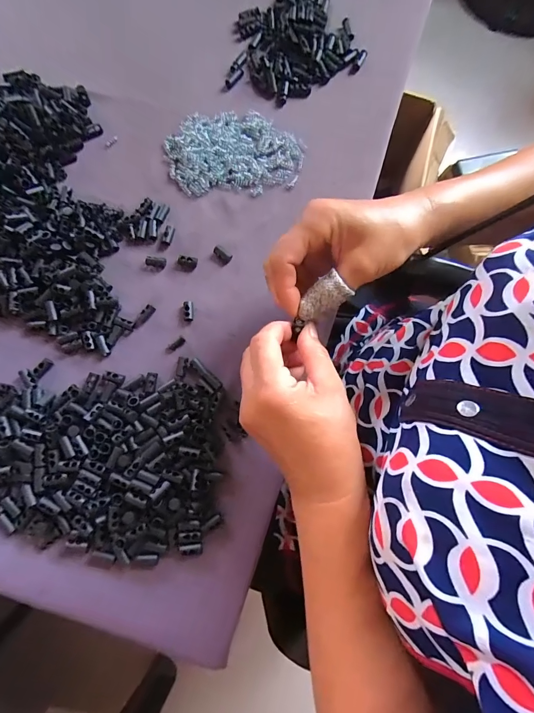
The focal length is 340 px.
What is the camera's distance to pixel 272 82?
37.9cm

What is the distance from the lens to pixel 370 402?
0.947 feet

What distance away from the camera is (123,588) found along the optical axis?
282 millimetres

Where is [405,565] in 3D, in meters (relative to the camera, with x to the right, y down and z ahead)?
(0.073, 0.109, 0.180)

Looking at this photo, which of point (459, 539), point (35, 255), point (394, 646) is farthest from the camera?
point (35, 255)

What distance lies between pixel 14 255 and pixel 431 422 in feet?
1.209

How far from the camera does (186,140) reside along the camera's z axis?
35.6cm

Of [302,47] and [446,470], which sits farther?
[302,47]

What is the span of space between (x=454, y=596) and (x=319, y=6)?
0.579 m

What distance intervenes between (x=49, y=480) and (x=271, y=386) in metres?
0.213

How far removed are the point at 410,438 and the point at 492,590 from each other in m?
0.079

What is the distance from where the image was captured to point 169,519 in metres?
0.283

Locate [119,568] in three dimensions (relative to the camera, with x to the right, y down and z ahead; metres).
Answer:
(-0.122, 0.175, 0.284)

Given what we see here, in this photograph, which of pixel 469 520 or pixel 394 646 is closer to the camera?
pixel 469 520

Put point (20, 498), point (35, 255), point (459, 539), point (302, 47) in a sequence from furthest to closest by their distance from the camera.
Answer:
point (302, 47) > point (35, 255) > point (20, 498) > point (459, 539)

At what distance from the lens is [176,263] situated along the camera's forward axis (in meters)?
0.337

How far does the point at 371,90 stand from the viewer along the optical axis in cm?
40.5

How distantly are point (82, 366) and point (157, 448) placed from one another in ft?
0.344

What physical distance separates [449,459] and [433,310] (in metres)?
0.173

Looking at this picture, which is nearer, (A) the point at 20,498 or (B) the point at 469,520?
(B) the point at 469,520

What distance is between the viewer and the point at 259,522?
11.82 inches

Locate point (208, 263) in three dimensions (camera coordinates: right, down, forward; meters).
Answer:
(-0.058, -0.092, 0.340)

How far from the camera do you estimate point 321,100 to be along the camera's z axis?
0.396 m
